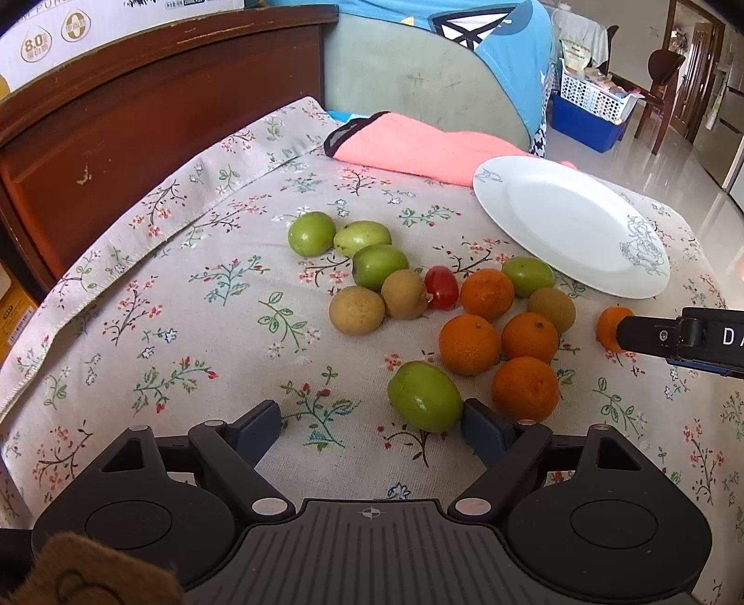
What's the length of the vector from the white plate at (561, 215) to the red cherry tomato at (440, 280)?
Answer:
around 0.174 meters
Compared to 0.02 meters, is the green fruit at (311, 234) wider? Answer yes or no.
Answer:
yes
